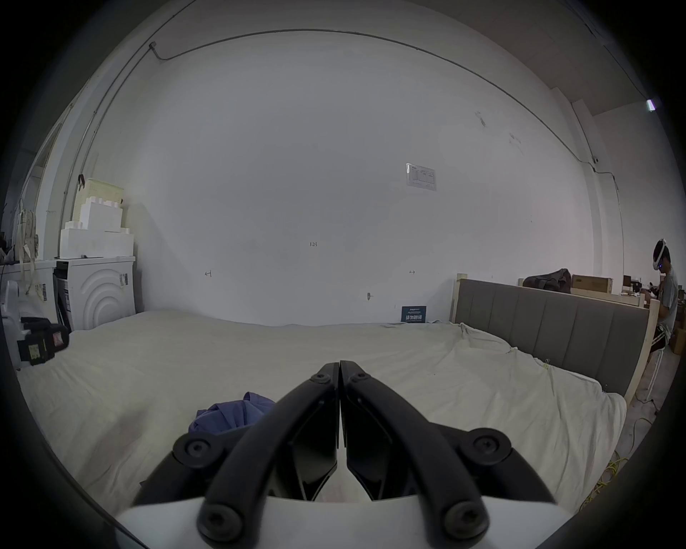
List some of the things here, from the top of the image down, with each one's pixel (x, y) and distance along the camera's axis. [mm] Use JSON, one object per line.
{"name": "white paper sign", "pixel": [422, 177], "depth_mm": 1196}
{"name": "dark blue box", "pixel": [409, 314], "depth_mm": 1248}
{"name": "blue cloth", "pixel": [219, 418], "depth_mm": 256}

